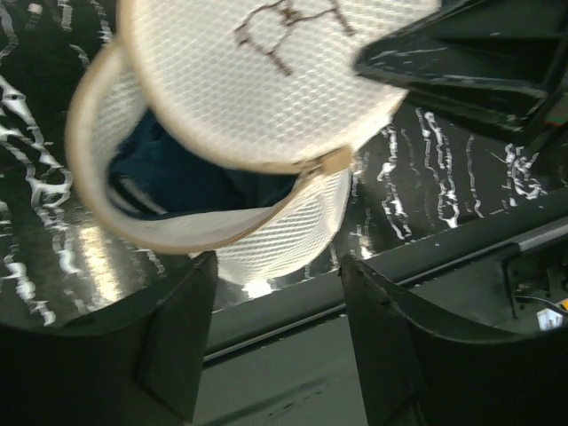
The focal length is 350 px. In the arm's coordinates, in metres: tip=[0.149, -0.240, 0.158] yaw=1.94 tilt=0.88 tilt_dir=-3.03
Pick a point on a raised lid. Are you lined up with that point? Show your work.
Raised lid: pixel (265, 80)
Going straight down, the gripper lands at: (230, 234)
Gap right in the picture ~ -0.003 m
Gap up in the picture ~ 0.084 m
Picture right, in the arm's axes = (cos(yaw), sin(yaw)) = (cos(1.94), sin(1.94)) = (-0.361, 0.933)
Picture up, in the arm's axes = (-sin(yaw), cos(yaw)) = (-0.933, -0.361)
Move = gap right * picture right + gap up * picture up = -0.003 * (-0.361, 0.933) + 0.084 * (-0.933, -0.361) = (-0.077, -0.033) m
New position = tip + move = (0.149, -0.240) + (-0.077, -0.033) = (0.072, -0.273) m
Length of the move = sqrt((-0.077)**2 + (-0.033)**2) = 0.084 m
Lined up (within 0.02 m)? 0.084 >= 0.02, so no
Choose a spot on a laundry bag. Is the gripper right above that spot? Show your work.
Laundry bag: pixel (284, 235)
Going straight down, the gripper lands at: (230, 234)
Gap right in the picture ~ 0.019 m
Gap up in the picture ~ 0.007 m
Picture right, in the arm's axes = (cos(yaw), sin(yaw)) = (cos(1.94), sin(1.94)) = (-0.361, 0.933)
Picture up, in the arm's axes = (-sin(yaw), cos(yaw)) = (-0.933, -0.361)
Move = gap right * picture right + gap up * picture up = 0.019 * (-0.361, 0.933) + 0.007 * (-0.933, -0.361) = (-0.013, 0.015) m
New position = tip + move = (0.149, -0.240) + (-0.013, 0.015) = (0.136, -0.225) m
Length of the move = sqrt((-0.013)**2 + 0.015**2) = 0.01985 m
Lined up (within 0.02 m)? 0.01985 < 0.02, so yes
